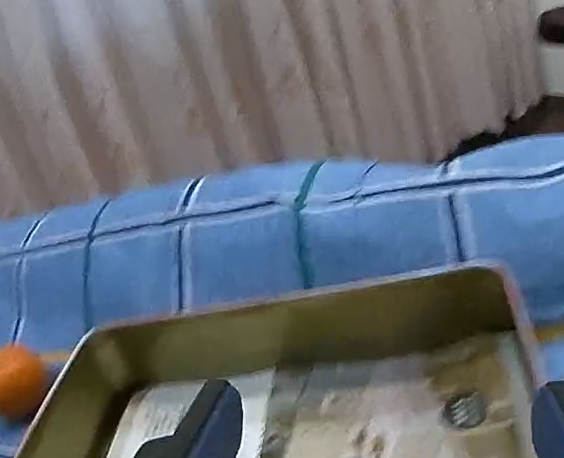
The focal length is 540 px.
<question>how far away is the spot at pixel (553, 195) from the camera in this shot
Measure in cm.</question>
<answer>21.9 centimetres</answer>
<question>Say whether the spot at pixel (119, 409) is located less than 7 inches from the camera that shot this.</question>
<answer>No</answer>
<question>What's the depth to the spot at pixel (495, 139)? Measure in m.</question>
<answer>2.038 metres</answer>
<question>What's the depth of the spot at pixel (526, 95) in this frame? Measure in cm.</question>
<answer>215.2 centimetres</answer>
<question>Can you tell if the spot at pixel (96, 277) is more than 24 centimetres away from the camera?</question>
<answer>Yes</answer>
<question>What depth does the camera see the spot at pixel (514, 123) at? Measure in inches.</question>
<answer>83.3 inches</answer>
